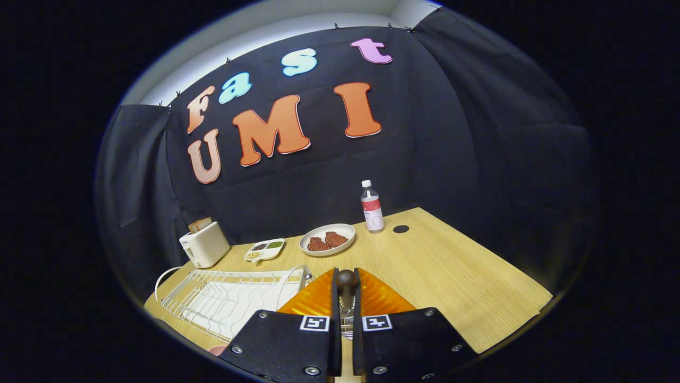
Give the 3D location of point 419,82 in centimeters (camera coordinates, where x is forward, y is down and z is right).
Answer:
(59.8, -64.5, 36.2)

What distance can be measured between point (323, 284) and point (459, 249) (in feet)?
1.28

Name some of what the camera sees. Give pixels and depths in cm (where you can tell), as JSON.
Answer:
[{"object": "small divided tray", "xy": [264, 250], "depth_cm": 59.6}, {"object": "orange ribbed plate", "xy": [309, 298], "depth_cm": 9.2}, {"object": "white toaster", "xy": [204, 243], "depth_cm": 50.9}, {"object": "white wire dish rack", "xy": [222, 301]}, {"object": "spoon", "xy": [346, 280]}, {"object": "water bottle", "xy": [371, 207]}]

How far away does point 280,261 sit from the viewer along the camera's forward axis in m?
0.52

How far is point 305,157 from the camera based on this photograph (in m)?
0.73

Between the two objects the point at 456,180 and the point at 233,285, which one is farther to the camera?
the point at 456,180

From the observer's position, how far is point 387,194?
764 millimetres

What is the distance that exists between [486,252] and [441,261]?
0.402 feet

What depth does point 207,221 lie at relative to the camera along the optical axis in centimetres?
60.0

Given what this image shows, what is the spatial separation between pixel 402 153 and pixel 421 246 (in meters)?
0.48

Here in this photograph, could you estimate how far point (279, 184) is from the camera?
2.492 ft

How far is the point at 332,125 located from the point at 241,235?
80.6 cm

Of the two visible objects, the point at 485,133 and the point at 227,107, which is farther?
the point at 227,107

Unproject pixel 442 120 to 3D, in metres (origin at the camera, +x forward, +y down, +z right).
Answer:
(0.641, -0.417, 0.455)

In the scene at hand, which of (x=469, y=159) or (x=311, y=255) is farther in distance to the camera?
(x=469, y=159)

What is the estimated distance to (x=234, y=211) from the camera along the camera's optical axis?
79.9 cm

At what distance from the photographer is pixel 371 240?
53.7cm

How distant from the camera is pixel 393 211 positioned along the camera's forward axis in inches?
30.71
